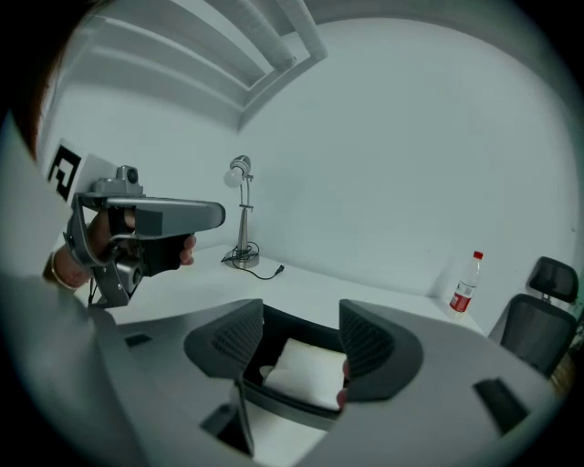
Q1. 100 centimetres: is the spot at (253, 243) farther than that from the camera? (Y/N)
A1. N

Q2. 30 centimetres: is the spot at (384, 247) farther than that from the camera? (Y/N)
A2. Y

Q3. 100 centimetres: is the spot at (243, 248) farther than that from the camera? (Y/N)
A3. N

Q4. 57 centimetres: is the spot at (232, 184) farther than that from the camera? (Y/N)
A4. N

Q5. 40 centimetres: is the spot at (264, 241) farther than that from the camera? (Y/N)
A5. Y

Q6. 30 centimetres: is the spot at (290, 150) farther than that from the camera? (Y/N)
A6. Y

